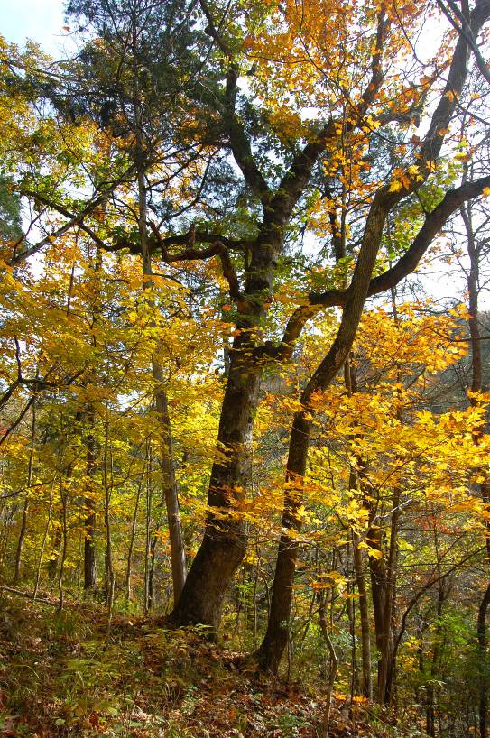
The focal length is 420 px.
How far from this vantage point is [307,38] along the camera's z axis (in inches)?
177

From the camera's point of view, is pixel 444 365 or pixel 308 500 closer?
pixel 308 500

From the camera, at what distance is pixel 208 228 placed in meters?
6.83

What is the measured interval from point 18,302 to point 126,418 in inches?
60.9

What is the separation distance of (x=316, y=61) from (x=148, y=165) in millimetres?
2810

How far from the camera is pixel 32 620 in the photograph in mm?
4039

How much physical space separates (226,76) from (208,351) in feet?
17.0

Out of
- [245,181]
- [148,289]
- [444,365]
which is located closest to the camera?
[148,289]

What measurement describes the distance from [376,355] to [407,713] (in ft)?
19.9

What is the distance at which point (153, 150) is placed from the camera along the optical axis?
596cm

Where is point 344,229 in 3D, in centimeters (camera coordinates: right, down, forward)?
(119, -167, 497)

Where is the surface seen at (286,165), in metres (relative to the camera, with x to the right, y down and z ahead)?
(0.69, -3.37, 6.88)

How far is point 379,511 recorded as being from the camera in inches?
248

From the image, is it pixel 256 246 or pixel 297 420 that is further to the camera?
pixel 256 246

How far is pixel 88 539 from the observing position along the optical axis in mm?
9195

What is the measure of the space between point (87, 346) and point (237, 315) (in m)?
2.21

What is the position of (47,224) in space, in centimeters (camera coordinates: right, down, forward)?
(-339, -248, 711)

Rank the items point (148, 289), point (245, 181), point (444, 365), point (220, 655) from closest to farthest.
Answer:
point (148, 289)
point (220, 655)
point (444, 365)
point (245, 181)

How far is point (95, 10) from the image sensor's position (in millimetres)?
5262

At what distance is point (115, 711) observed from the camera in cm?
235

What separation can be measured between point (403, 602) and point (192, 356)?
776cm

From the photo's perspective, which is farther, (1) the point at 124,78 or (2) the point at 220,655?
(1) the point at 124,78

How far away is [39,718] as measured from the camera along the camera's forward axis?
2482mm
